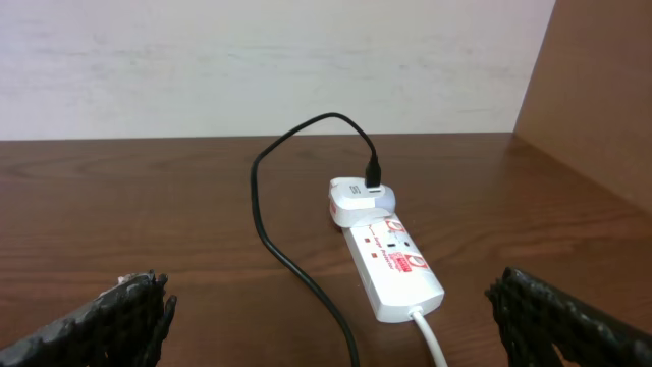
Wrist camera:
Seen from the wrist camera, the socket at (394, 268) is offset from the fingertips by 6.5 centimetres right.
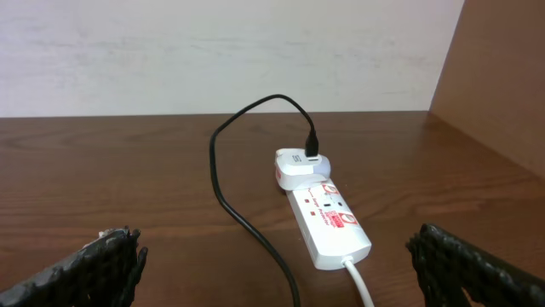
Seen from the wrist camera, the socket at (328, 217) is offset from the fingertips by 6.5 centimetres right.
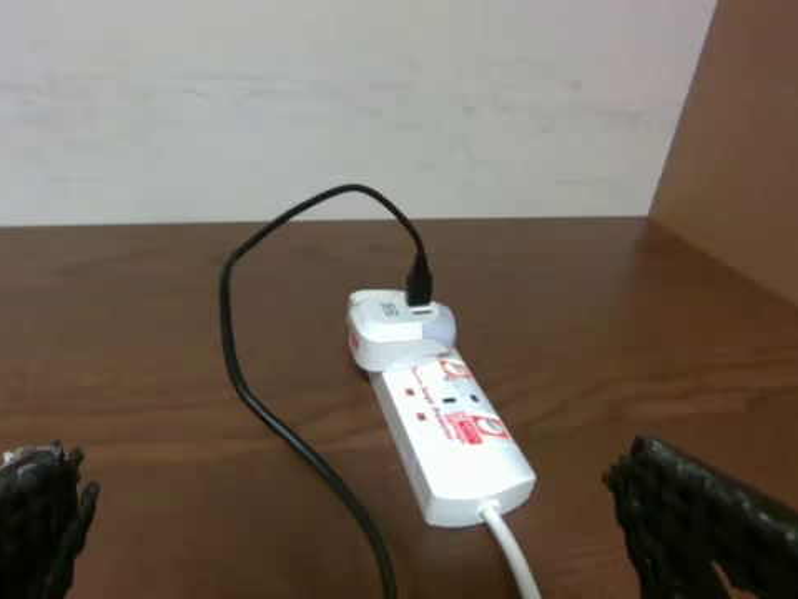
Seen from the wrist camera, the white adapter at (396, 325) is offset from the fingertips by 3.7 centimetres right.
